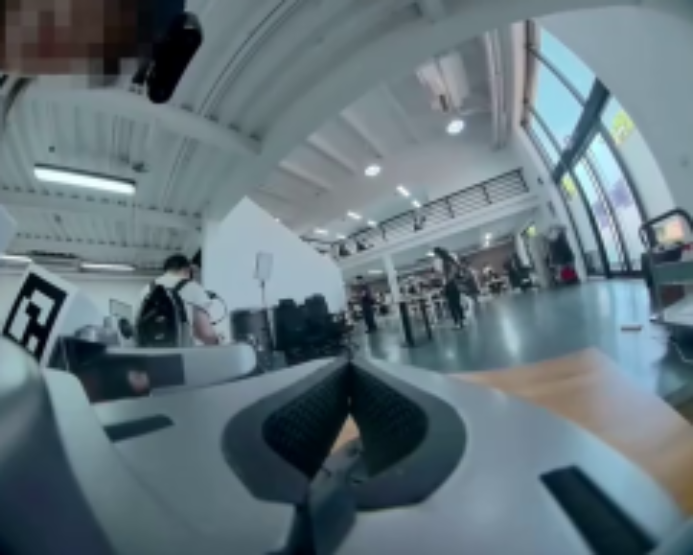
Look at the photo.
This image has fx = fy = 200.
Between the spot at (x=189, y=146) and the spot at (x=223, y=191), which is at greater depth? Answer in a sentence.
When the spot at (x=189, y=146) and the spot at (x=223, y=191) are compared by camera distance, the farther is the spot at (x=223, y=191).
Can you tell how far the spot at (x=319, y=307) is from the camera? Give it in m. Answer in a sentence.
From where the picture was taken, the spot at (x=319, y=307) is about 4.02 m away.
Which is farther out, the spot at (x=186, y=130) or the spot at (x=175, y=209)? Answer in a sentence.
Comparing the spot at (x=175, y=209) and the spot at (x=186, y=130), the more distant object is the spot at (x=175, y=209).
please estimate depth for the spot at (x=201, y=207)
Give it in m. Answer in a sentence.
In camera coordinates, the spot at (x=201, y=207) has a depth of 2.76 m.
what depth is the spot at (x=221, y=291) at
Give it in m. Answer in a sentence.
The estimated depth of the spot at (x=221, y=291) from the camera is 2.93 m.
